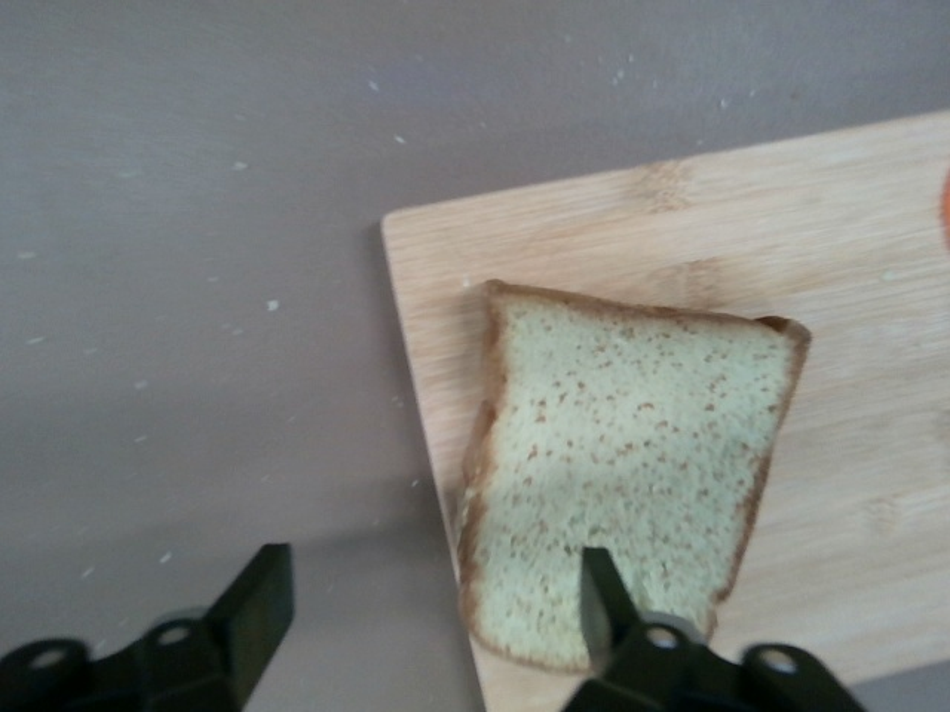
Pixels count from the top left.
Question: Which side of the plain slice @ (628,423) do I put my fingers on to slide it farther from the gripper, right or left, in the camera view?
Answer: left

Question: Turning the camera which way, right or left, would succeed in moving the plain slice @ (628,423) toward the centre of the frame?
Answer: right

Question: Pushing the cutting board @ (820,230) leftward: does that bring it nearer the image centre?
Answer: yes

